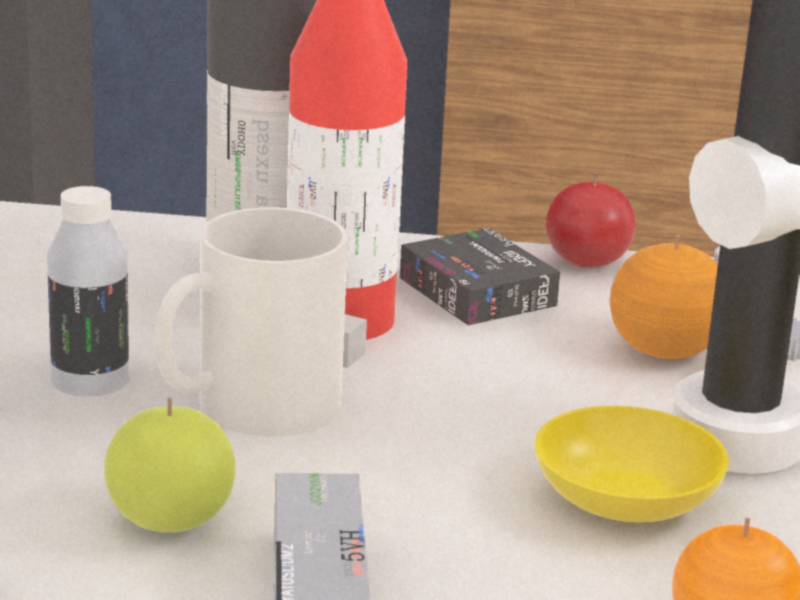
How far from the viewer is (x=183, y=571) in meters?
0.982

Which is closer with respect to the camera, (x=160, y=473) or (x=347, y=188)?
(x=160, y=473)

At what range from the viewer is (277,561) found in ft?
3.022

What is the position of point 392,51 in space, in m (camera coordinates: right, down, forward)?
(-0.005, -0.159, 1.188)

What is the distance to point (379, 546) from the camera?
3.325 ft

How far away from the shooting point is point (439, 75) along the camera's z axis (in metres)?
3.405

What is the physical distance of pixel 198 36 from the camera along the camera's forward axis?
3.298m

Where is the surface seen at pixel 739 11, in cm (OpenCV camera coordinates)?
(55.0, -46.8, 301.0)

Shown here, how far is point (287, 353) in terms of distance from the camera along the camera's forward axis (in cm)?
110.2

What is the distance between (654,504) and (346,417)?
22.3 cm

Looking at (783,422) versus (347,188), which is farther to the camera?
(347,188)

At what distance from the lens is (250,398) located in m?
1.113

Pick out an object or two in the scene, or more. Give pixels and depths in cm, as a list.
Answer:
- bowl [630,462]: 110.1 cm
- bottle [88,297]: 113.2 cm

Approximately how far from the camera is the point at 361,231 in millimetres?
1218

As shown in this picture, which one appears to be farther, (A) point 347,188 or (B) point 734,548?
(A) point 347,188

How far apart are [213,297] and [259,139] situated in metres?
0.185

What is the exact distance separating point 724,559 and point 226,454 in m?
0.272

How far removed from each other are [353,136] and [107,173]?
2.244 metres
